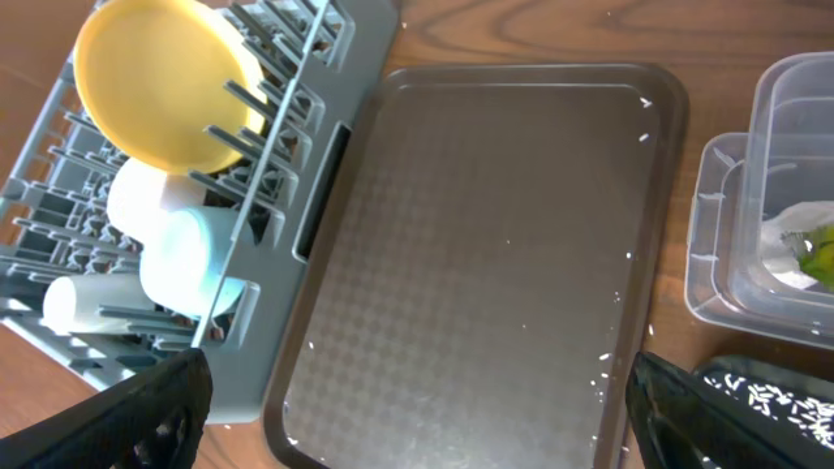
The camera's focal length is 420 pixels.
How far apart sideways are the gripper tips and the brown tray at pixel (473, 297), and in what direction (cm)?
right by 4.9

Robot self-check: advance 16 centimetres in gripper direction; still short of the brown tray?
Yes

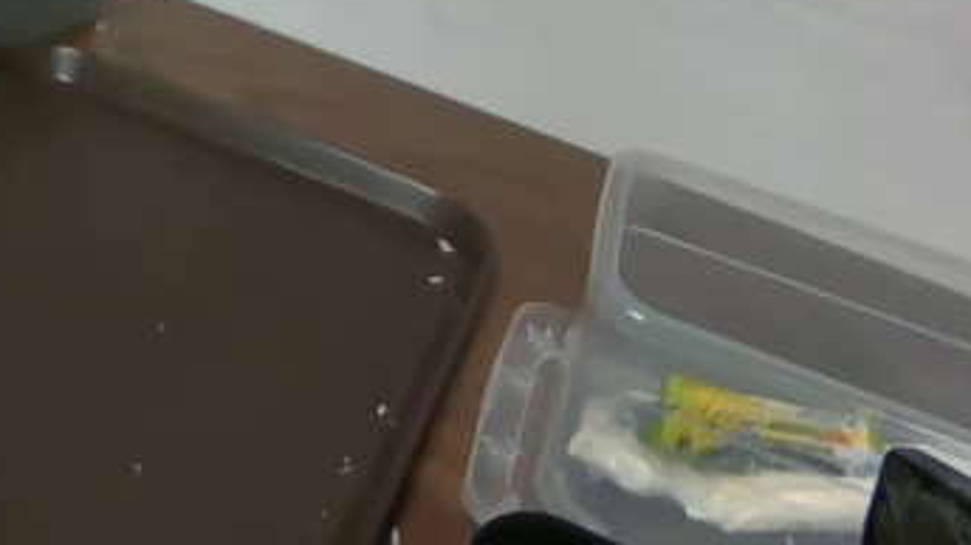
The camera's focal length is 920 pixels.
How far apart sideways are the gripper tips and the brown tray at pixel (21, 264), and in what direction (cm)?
left by 15.7

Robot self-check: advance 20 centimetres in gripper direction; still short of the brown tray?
Yes

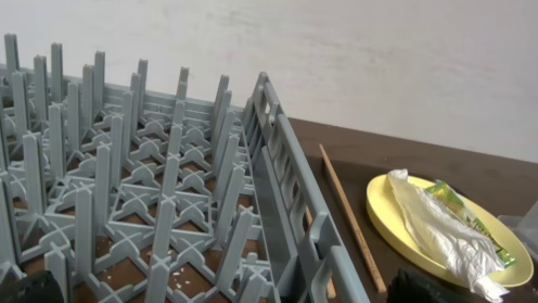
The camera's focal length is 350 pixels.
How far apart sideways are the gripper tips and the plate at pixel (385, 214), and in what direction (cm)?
right by 20.1

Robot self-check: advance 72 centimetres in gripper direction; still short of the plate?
No

